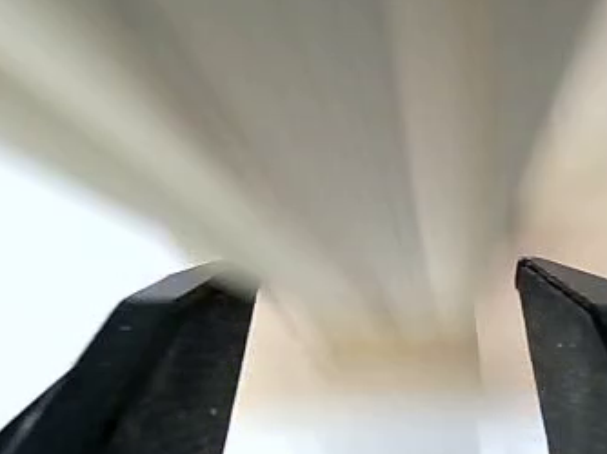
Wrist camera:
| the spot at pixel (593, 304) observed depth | 0.066m |
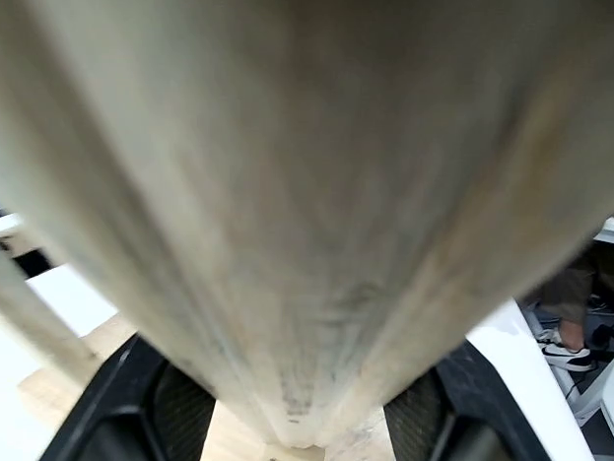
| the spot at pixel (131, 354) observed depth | 0.060m |
